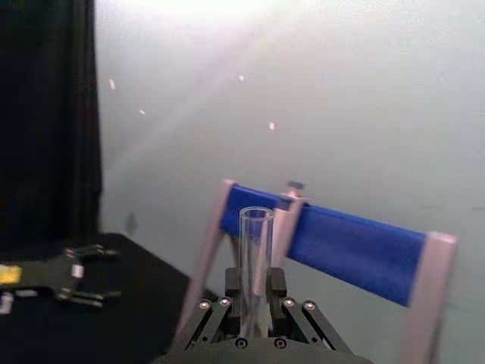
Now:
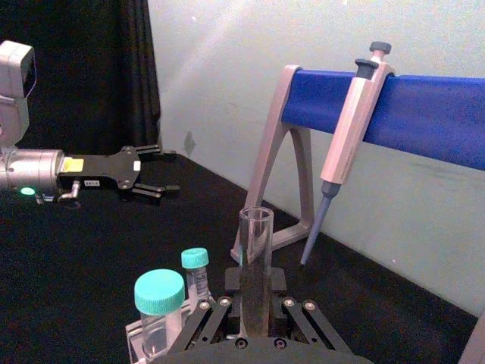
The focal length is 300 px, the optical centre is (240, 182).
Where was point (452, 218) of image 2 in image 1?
[367, 313]
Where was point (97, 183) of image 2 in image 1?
[31, 293]
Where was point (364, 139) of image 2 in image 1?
[288, 256]
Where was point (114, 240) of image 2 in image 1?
[41, 351]
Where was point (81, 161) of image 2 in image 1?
[15, 269]
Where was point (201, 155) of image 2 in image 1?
[144, 237]
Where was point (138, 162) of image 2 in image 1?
[79, 267]
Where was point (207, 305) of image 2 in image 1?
on the gripper
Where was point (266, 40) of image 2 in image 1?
[207, 143]
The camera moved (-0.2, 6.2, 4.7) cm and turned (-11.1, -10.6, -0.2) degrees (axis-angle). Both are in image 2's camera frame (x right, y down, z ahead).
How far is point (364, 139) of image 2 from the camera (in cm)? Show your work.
In image 1: (288, 256)
Lens distortion: small
Without the rotation = (288, 256) rotated by (11.1, 10.6, 0.2) degrees = (345, 199)
Shift in y = 199 - 139 = 60 px
Pixels from centre = 199 - 182 = 17 px
Depth = (focal length * move down - pixels from centre * move ahead) / shift = (300 * 6.2 - 17 * 4.7) / 60 = (1860 - 79.9) / 60 = 1780.1 / 60 = 29.7 cm
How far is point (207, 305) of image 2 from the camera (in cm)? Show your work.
In image 1: it moves with the camera, so can't triangulate
Depth by eye: about 13.2 cm
